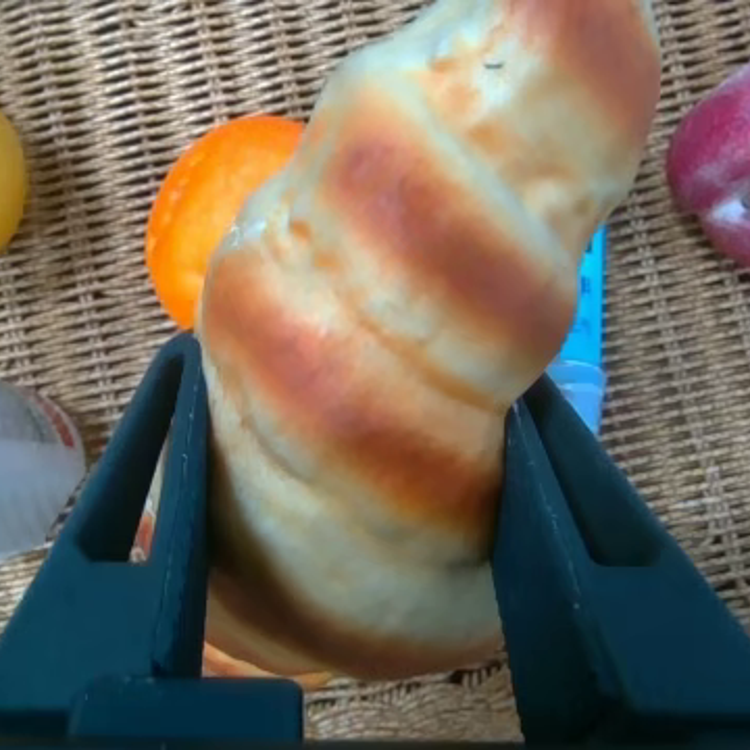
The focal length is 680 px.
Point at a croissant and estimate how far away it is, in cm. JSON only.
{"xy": [409, 313], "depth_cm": 8.4}
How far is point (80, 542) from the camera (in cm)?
7.9
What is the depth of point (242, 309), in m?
0.094
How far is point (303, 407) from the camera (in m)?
0.089
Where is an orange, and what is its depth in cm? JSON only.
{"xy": [211, 198], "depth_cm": 18.0}
